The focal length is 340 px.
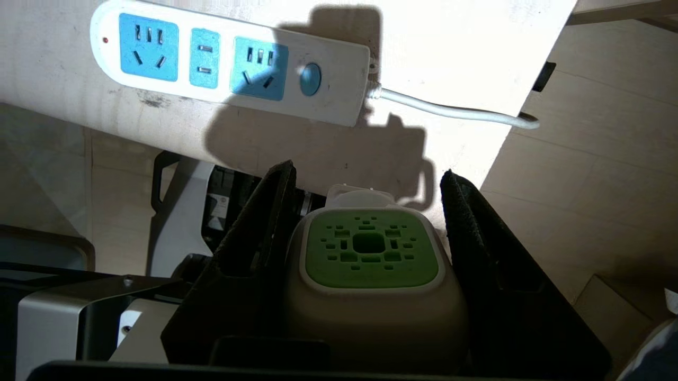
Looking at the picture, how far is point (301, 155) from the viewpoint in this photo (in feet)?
0.867

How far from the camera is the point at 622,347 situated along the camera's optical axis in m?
1.098

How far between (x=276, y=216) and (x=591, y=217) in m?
1.455

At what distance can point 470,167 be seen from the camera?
272 millimetres

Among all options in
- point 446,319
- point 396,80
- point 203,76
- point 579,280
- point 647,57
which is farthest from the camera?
point 579,280

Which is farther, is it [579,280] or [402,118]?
[579,280]

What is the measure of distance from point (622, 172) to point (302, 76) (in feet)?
4.511

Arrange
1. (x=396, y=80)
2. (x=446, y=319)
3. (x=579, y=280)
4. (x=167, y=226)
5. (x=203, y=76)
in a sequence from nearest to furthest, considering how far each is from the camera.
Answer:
(x=446, y=319) → (x=203, y=76) → (x=396, y=80) → (x=167, y=226) → (x=579, y=280)

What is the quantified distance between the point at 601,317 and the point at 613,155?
0.578 metres

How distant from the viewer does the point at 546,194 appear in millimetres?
1174

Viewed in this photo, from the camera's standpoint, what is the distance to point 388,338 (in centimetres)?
7.2

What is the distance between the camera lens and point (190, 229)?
877mm

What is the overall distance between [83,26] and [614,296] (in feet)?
5.104

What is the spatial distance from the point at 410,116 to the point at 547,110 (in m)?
1.037

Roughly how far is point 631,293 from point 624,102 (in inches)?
26.48

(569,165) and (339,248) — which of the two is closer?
(339,248)

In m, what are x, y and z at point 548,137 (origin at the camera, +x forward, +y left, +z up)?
(1.104, -0.681, 0.175)

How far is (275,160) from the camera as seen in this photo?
0.872ft

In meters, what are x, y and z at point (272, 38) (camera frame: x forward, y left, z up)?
(0.205, 0.041, 0.092)

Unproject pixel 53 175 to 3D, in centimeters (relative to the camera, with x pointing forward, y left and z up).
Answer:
(106.3, 90.4, 4.8)

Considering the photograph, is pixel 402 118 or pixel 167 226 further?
pixel 167 226

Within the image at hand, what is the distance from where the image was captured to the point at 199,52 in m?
0.206

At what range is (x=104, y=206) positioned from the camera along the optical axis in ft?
3.730
